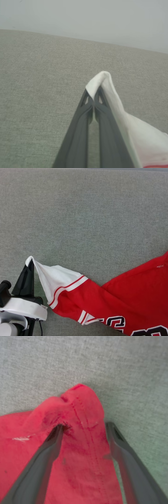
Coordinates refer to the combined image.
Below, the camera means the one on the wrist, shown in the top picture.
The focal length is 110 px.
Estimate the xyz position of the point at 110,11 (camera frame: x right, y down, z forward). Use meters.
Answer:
(0.105, -0.294, 0.438)

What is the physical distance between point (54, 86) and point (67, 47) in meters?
0.145

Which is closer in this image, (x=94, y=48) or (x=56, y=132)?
(x=56, y=132)

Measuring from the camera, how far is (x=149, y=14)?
0.424 metres

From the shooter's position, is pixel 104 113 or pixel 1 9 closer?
pixel 104 113

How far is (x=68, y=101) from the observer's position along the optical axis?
18.1cm

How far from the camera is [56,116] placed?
16.4cm

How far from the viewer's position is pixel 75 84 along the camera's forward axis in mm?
207

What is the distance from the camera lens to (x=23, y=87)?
19.6cm

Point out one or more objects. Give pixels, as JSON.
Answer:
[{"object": "white sleeve", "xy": [144, 140]}]

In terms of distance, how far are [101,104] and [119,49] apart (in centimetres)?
29.7

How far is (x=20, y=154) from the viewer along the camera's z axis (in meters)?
0.133

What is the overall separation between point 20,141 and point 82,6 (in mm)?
482

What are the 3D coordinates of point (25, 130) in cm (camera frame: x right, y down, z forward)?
(-7.1, 5.6, 15.0)

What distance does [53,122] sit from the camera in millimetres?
159

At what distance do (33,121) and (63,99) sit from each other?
1.96 inches

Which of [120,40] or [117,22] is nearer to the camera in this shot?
[117,22]

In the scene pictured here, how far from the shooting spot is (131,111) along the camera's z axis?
17.5cm
